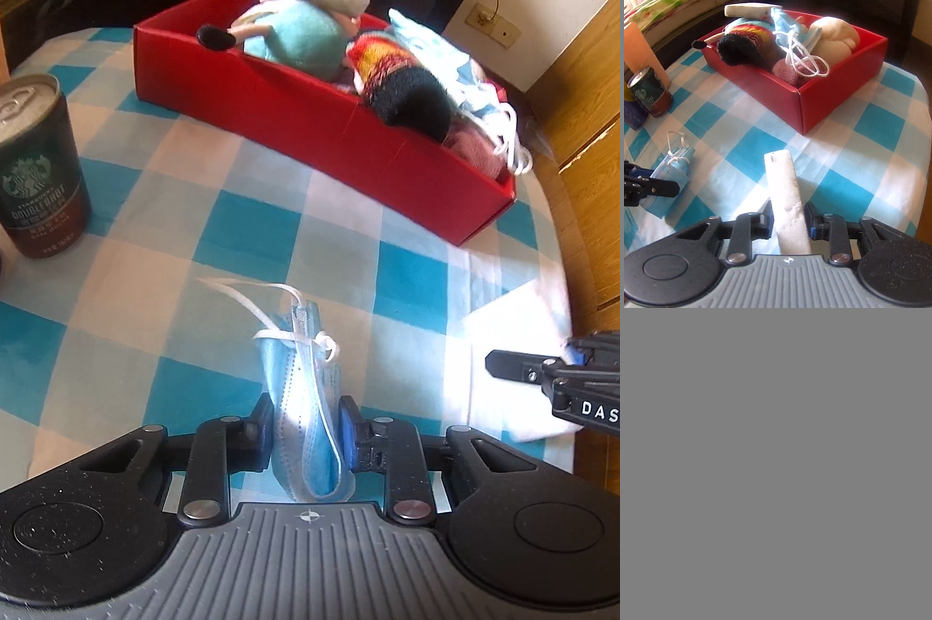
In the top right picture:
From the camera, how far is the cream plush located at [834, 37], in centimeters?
About 17.0 cm.
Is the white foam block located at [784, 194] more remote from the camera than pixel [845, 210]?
no
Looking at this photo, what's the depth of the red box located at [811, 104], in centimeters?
Roughly 16.3 cm.
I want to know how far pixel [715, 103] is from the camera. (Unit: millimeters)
254 mm from the camera.
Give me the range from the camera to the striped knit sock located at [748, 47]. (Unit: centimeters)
About 15.1 cm from the camera.
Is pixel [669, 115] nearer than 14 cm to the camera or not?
no
